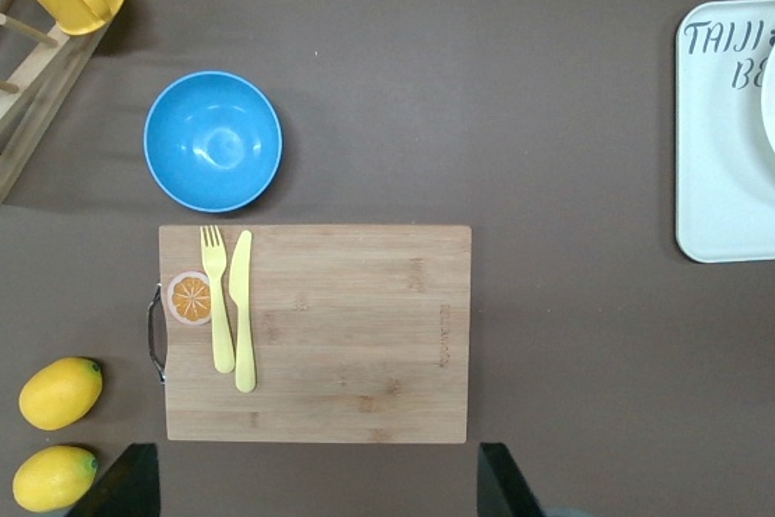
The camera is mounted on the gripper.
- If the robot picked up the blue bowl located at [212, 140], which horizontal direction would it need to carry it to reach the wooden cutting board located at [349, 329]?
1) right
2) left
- 1) right
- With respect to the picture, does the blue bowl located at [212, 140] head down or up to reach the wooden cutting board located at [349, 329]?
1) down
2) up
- 1) down
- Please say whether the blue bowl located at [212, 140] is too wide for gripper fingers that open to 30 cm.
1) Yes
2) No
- 2) No
